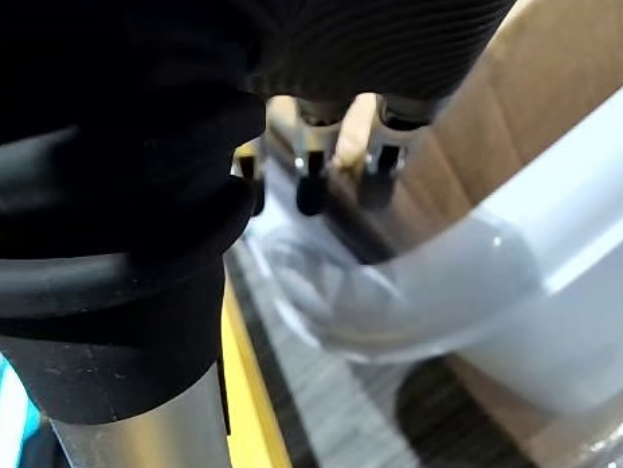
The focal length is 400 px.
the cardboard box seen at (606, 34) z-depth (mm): 150
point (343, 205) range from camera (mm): 138
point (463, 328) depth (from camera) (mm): 104
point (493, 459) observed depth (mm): 475
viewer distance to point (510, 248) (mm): 101
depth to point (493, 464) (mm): 472
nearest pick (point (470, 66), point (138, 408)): point (138, 408)
